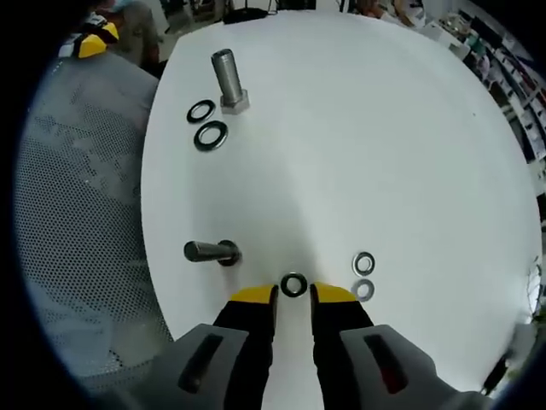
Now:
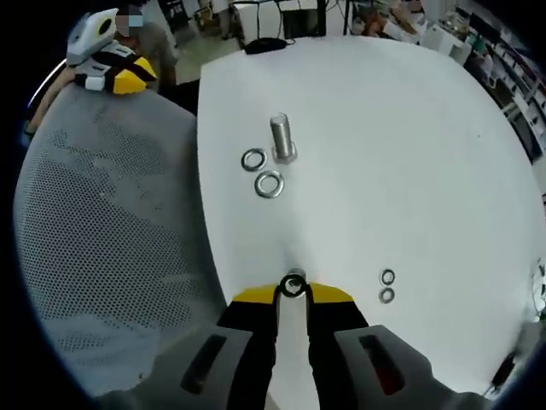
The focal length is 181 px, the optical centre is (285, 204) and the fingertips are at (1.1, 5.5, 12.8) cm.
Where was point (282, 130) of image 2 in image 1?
[226, 65]
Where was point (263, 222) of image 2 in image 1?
[197, 178]
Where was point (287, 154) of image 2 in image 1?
[235, 99]
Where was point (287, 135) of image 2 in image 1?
[234, 75]
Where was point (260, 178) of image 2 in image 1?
[203, 129]
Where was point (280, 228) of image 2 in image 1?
[215, 185]
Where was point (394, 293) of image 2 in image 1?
[373, 287]
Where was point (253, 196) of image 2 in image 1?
[192, 150]
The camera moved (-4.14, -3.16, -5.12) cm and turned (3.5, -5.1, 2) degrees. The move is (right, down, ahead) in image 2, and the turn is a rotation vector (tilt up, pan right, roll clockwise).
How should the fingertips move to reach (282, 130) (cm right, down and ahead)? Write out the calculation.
Same point in image 1: (226, 65)
Lens distortion: too large to triangulate
Depth ≈ 17.4 cm
Right of the camera ≈ -0.3 cm
Down from the camera ≈ -7.6 cm
From the fingertips = (right, down, depth) − fingertips = (-0.3, -7.6, 17.4) − (1.1, 5.5, 12.8) = (-1.4, -13.1, 4.6) cm
Would closing now pinch that exact spot? no
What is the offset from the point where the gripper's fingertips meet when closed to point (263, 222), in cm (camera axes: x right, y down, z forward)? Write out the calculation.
Same point in image 1: (197, 178)
Lens distortion: too large to triangulate
Depth ≈ 20.8 cm
Right of the camera = (x − centre x) × depth / focal length = (263 − 285) × 20.8 / 181 = -2.5 cm
Down from the camera = (y − centre y) × depth / focal length = (222 − 204) × 20.8 / 181 = 2.1 cm
From the fingertips = (right, down, depth) − fingertips = (-2.5, 2.1, 20.8) − (1.1, 5.5, 12.8) = (-3.6, -3.4, 8.0) cm
Would closing now pinch that exact spot? no
